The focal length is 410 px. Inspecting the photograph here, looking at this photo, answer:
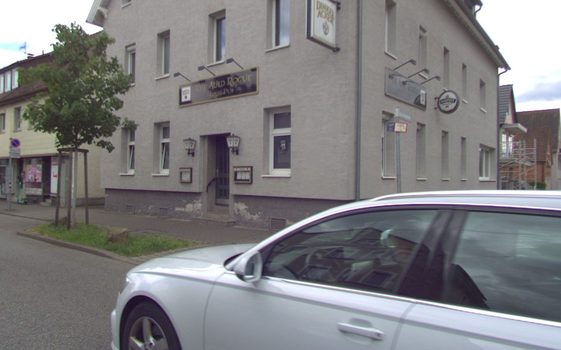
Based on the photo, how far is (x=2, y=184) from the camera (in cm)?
2490

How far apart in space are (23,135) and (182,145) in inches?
559

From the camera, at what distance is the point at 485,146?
22.9m

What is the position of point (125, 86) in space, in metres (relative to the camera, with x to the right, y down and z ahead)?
(-4.36, -2.43, 11.08)

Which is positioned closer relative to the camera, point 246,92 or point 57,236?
point 57,236

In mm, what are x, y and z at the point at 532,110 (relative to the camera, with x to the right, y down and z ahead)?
(39266, -9839, 67489)

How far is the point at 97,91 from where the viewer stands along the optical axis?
11.3 metres

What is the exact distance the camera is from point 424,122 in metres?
14.1

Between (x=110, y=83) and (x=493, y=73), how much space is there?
21430mm

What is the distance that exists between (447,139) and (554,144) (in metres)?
55.6

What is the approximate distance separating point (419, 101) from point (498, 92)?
12457 millimetres

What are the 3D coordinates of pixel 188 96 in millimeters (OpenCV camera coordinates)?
(-3018, -2504, 13045)

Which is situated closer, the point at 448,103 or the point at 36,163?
the point at 448,103

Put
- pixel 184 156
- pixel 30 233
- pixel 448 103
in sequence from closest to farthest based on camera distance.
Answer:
pixel 30 233 < pixel 184 156 < pixel 448 103

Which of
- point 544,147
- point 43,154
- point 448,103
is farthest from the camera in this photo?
point 544,147

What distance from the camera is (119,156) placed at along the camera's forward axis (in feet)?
51.0

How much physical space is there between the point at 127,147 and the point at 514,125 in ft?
108

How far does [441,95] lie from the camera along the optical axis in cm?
1556

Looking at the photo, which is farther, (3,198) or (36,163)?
(3,198)

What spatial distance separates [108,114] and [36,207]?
10.9 meters

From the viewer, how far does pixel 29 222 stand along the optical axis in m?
13.3

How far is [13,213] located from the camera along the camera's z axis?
1623cm

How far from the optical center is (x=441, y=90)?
613 inches
